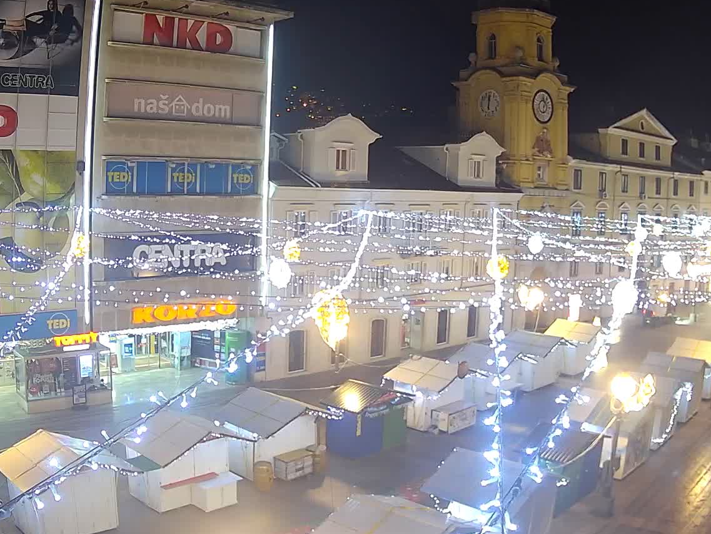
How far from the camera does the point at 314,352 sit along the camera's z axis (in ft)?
95.7

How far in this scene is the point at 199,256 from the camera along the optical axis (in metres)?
25.8

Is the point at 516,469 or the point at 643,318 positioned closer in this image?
the point at 516,469

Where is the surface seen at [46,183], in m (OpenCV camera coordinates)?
(-8.76, -2.38, 23.06)

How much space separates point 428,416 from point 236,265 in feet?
26.8

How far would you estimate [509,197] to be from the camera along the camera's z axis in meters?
35.5

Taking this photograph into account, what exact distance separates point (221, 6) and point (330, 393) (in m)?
12.2

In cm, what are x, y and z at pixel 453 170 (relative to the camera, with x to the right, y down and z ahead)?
(396, -392, 3380)

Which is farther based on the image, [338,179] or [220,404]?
[338,179]

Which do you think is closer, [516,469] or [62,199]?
[516,469]

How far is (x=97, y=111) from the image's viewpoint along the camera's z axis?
2348 centimetres

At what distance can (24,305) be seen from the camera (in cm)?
2318

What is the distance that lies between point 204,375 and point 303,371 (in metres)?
3.44

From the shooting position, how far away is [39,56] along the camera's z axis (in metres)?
22.5

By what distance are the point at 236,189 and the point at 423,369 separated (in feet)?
27.3

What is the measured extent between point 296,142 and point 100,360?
33.2ft

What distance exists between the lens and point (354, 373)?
95.7 feet

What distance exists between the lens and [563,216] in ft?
125

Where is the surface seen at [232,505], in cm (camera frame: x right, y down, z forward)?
(-262, 508, 1764)

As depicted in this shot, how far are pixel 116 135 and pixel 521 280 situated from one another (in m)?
20.4

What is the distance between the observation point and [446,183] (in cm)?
3326

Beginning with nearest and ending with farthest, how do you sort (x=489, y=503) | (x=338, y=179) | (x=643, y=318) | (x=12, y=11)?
(x=489, y=503)
(x=12, y=11)
(x=338, y=179)
(x=643, y=318)

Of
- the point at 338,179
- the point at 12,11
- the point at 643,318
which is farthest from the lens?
the point at 643,318
